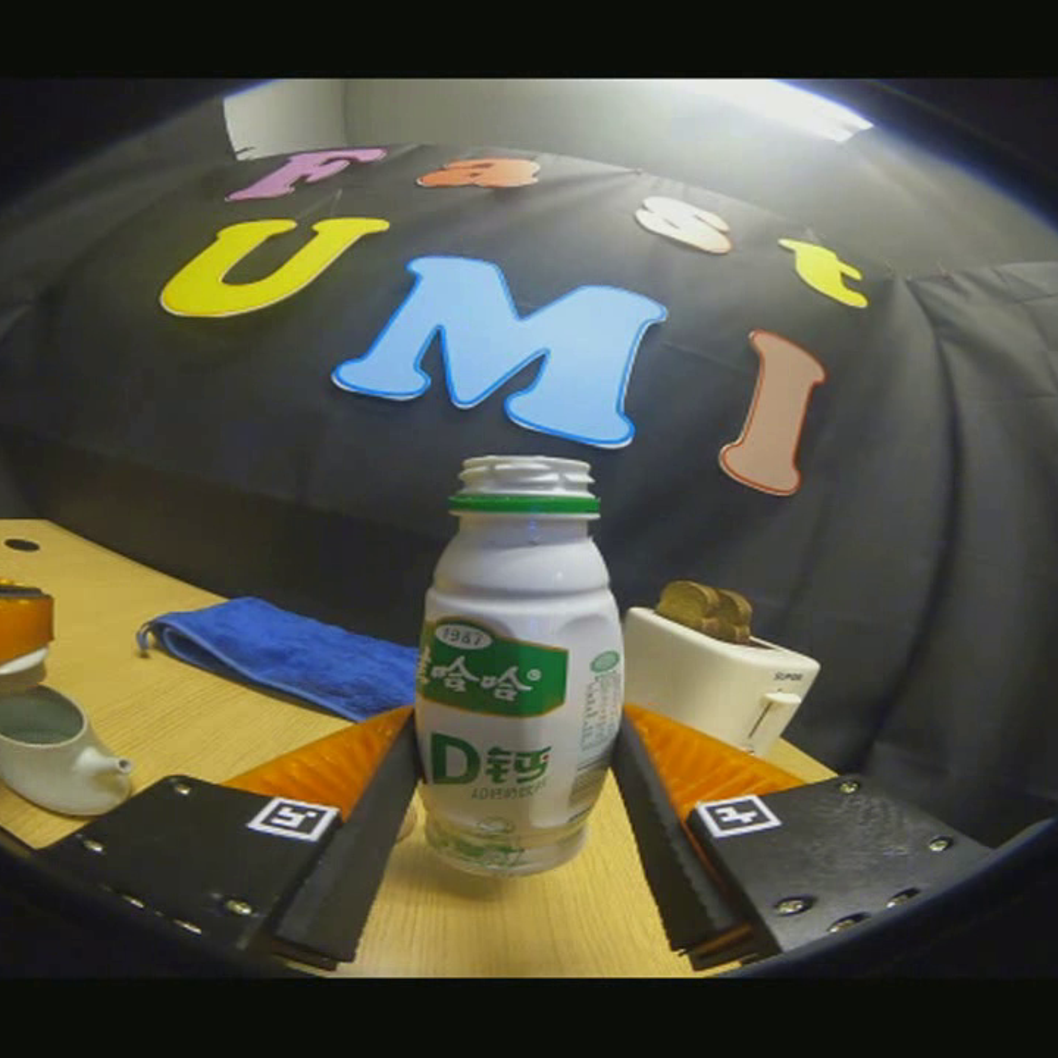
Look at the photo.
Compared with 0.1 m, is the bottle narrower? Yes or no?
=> yes
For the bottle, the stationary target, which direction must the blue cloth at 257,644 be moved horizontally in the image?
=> right
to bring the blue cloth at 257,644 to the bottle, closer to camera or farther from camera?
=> closer
